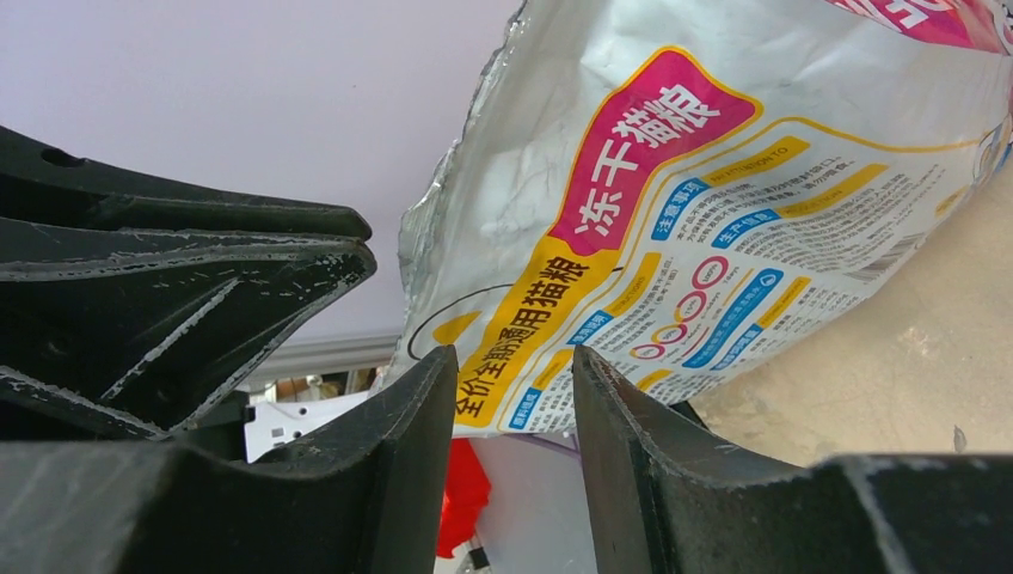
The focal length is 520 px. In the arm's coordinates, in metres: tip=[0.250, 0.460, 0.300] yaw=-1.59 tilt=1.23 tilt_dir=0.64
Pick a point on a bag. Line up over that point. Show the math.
Bag: at (717, 178)
Spot straight below the gripper: (943, 346)
Gap right in the picture ≈ 0.014 m (measured parallel to the ground, though from here the point appears left of the landing spot)
Gap up in the picture ≈ 0.065 m
Picture right, in the arm's axes = (cos(yaw), sin(yaw)) = (cos(-1.59), sin(-1.59)) = (-0.019, -1.000)
Picture up, in the arm's axes = (-sin(yaw), cos(yaw)) = (1.000, -0.019)
Move = gap right × picture right + gap up × picture up = 0.014 × (-0.019, -1.000) + 0.065 × (1.000, -0.019) = (0.065, -0.015) m
Goal = tip + move = (0.250, 0.460) + (0.065, -0.015) = (0.315, 0.445) m
Distance to move = √(0.065² + (-0.015)²) = 0.067 m
Lined up to begin with (within 0.02 m)? 0.067 ≥ 0.02, so no
